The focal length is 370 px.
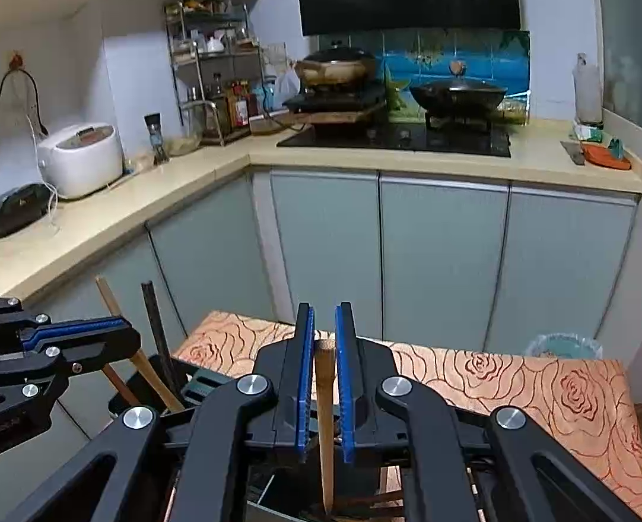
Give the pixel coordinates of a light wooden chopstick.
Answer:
[323,406]

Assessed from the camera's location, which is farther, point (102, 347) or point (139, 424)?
point (102, 347)

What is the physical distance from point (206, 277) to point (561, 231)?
1.031 m

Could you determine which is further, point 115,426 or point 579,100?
point 579,100

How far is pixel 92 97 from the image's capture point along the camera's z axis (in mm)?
1038

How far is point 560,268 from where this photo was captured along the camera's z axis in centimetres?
87.8

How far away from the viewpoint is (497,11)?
92.5 centimetres

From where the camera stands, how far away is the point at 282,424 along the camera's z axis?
0.242 feet

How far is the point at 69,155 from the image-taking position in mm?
844

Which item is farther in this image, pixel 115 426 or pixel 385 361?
pixel 385 361

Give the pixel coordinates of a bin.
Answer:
(563,347)

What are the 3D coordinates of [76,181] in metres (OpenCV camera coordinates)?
(-0.737, -0.220, 0.899)

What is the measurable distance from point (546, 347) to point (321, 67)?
1.135m

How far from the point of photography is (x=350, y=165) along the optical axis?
1.011 m

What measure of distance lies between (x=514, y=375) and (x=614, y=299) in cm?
72.8

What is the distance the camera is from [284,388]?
0.085m

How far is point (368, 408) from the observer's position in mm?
78

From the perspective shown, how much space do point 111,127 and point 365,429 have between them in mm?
1217

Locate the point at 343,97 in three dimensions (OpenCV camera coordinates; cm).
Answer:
(7.1, -51.6, 107.9)

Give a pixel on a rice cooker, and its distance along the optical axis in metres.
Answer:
(80, 161), 0.877 metres

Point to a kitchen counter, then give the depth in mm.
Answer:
(209,168), 1021 mm

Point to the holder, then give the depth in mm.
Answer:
[291, 518], 206 mm
